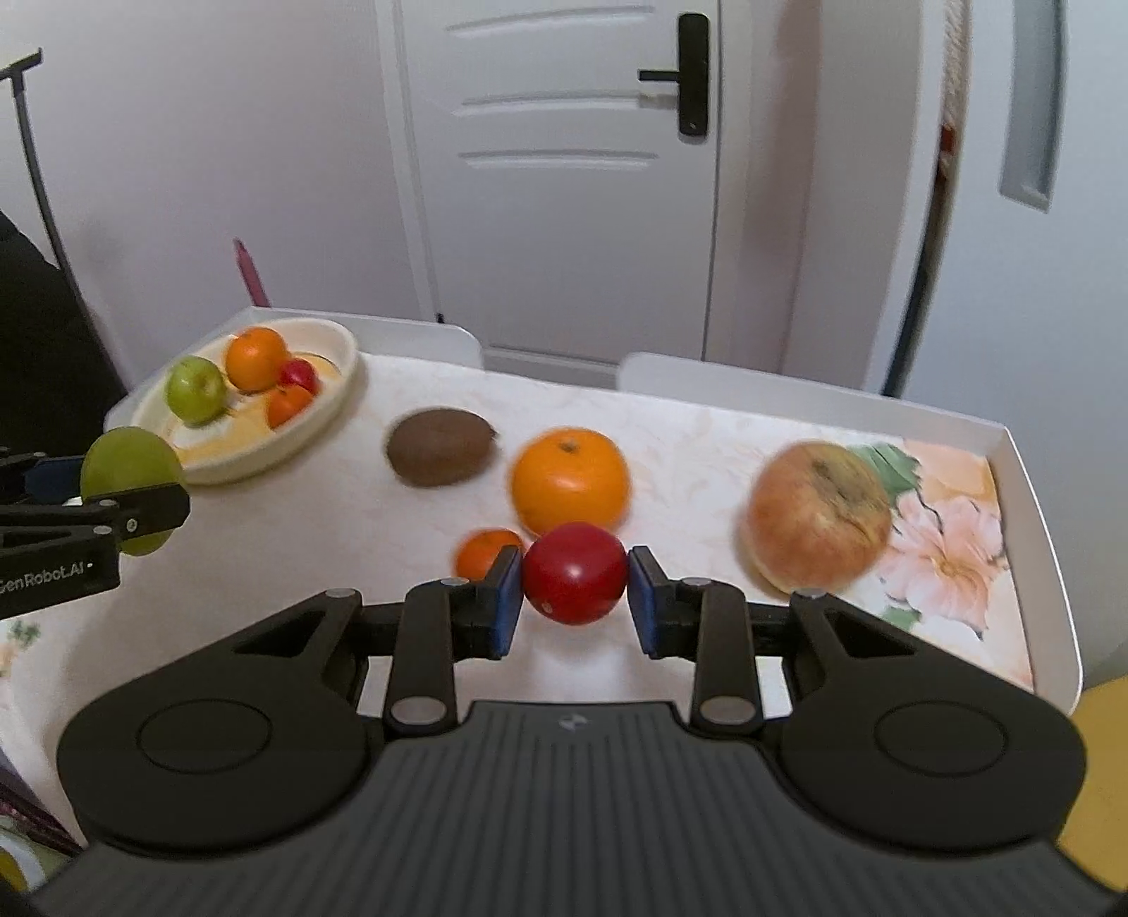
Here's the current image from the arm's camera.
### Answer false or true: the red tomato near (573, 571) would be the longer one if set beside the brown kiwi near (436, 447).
False

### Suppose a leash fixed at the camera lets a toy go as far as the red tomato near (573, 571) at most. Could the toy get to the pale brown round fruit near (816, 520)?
No

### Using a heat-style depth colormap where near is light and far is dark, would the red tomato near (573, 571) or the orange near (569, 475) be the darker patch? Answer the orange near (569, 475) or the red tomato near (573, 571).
The orange

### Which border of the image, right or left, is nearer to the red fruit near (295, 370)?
Left

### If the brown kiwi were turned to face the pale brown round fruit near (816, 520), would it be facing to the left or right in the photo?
Right

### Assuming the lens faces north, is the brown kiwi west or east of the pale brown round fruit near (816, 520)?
West

